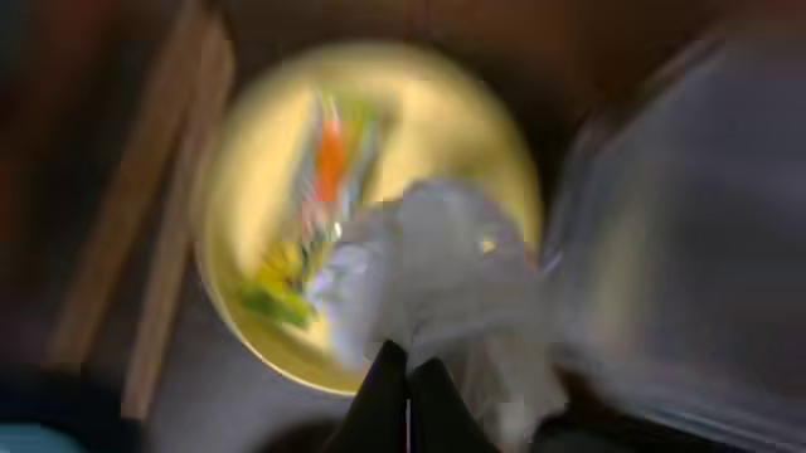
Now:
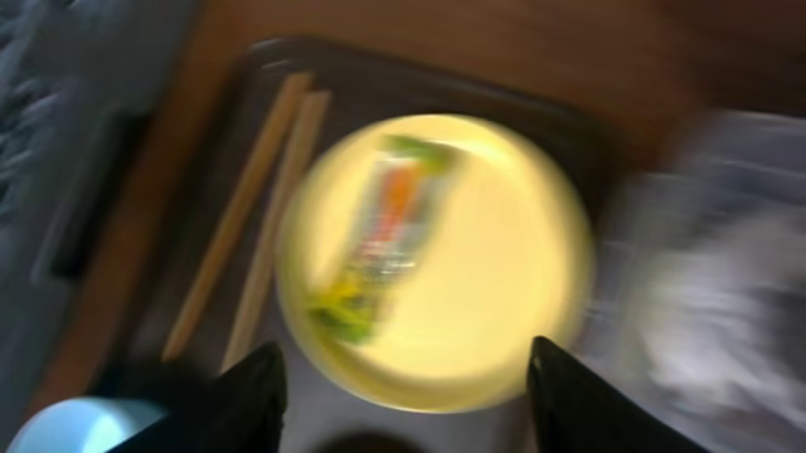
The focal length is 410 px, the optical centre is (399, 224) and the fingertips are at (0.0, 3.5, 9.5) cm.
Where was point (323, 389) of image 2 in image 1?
[266, 383]
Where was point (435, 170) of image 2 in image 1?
[370, 125]
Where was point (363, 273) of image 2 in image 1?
[303, 244]
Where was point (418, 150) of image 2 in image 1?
[351, 99]
